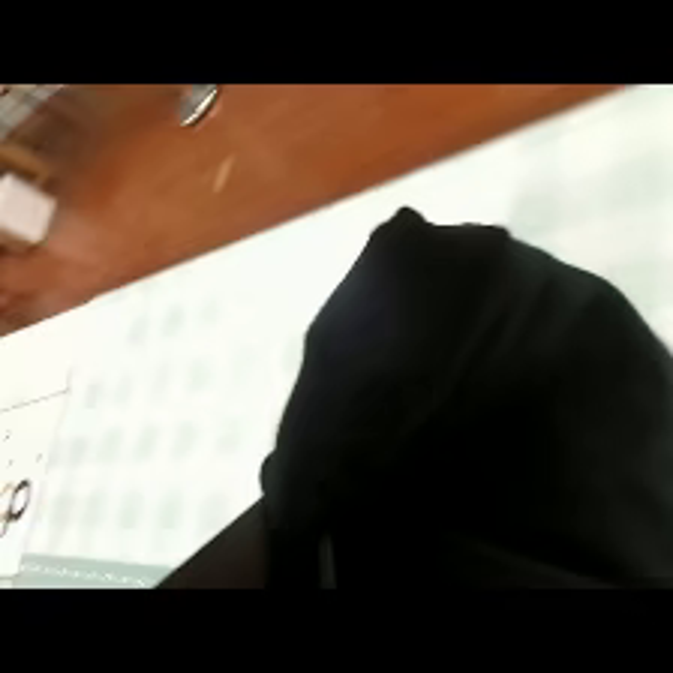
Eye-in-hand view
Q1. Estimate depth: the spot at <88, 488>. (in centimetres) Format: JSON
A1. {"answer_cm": 84.4}

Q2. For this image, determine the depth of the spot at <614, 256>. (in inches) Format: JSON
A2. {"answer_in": 18.2}

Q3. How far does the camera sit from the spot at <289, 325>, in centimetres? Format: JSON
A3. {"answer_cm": 67.2}

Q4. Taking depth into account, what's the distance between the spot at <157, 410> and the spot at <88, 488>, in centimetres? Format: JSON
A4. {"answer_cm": 14.6}

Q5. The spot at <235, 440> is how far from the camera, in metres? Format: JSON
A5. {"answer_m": 0.681}

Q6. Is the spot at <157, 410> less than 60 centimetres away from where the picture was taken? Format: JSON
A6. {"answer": false}

